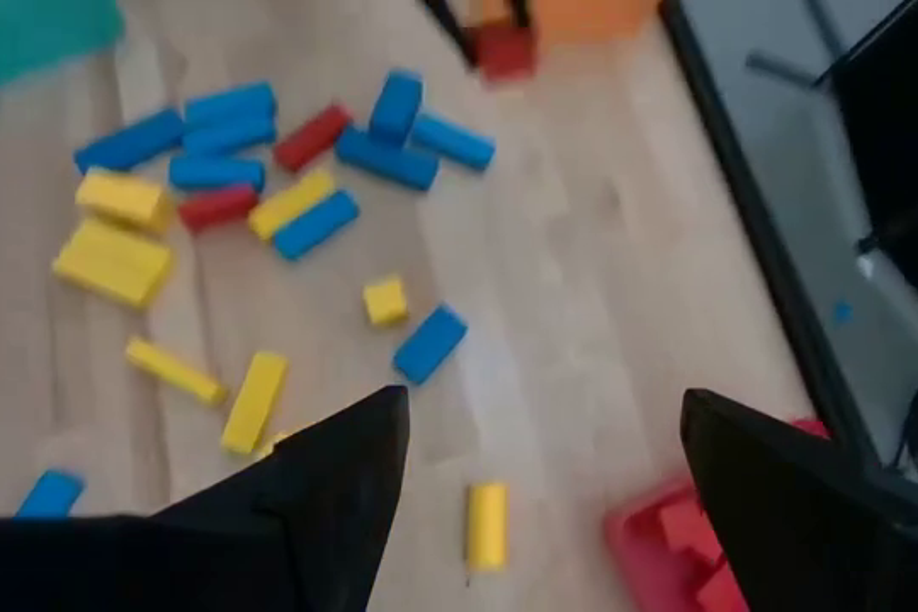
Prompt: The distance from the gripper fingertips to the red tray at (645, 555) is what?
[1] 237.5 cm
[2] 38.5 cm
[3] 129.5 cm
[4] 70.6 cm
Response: 2

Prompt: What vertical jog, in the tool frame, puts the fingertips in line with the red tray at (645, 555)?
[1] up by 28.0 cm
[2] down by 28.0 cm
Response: 2

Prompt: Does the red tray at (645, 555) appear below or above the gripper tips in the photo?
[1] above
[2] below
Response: 2

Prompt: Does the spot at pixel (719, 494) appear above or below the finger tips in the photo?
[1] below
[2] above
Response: 1

